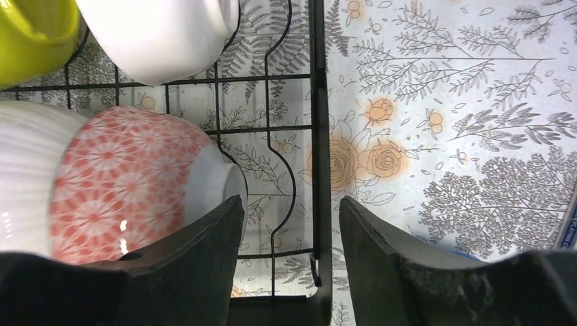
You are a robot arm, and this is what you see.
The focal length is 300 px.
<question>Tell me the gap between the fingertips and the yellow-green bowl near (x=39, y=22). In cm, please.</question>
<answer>18 cm</answer>
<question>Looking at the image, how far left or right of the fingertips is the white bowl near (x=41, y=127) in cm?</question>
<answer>11 cm left</answer>
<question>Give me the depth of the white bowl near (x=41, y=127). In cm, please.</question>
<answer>13 cm</answer>
